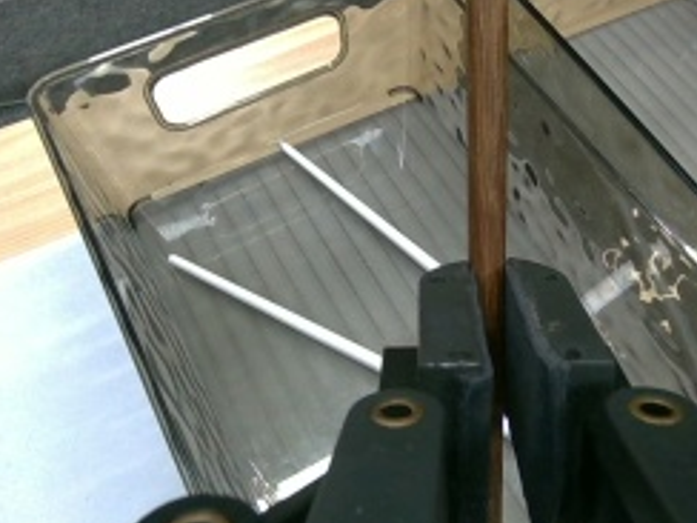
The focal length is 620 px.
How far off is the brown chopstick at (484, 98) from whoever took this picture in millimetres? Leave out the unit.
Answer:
84
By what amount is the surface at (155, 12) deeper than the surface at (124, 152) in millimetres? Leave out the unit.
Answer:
1085
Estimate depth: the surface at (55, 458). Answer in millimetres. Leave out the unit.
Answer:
241
